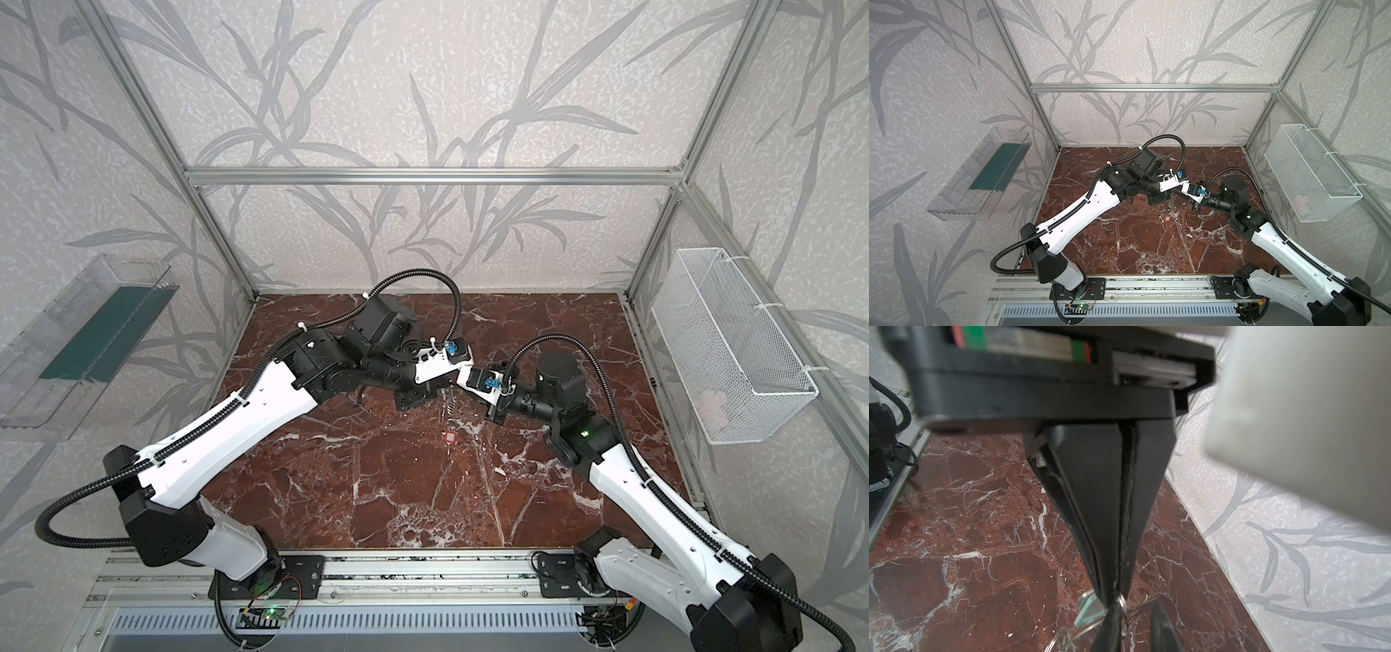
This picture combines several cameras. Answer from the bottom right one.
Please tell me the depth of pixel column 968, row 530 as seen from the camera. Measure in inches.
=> 14.7 inches
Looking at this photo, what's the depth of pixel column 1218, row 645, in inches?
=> 16.6 inches
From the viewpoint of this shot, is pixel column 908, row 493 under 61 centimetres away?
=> yes
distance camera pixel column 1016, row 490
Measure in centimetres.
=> 48.0 centimetres
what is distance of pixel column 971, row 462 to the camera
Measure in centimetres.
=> 48.1 centimetres
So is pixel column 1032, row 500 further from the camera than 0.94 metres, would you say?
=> no
